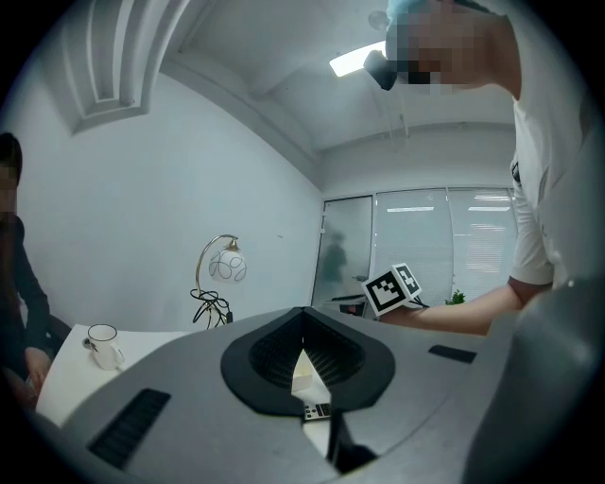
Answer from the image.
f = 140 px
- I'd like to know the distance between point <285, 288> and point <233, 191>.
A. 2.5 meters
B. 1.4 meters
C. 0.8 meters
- B.
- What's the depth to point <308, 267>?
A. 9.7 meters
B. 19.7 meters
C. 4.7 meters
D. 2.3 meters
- D.
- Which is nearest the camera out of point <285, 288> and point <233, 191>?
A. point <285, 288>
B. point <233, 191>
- B.
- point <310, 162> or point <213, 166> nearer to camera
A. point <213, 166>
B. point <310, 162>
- A.
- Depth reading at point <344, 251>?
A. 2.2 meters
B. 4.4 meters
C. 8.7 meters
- A.
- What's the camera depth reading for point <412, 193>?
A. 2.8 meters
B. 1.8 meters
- B.
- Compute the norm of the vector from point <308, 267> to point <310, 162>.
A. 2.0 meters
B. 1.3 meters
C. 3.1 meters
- A.
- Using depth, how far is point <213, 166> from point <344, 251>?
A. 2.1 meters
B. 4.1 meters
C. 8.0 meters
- A.
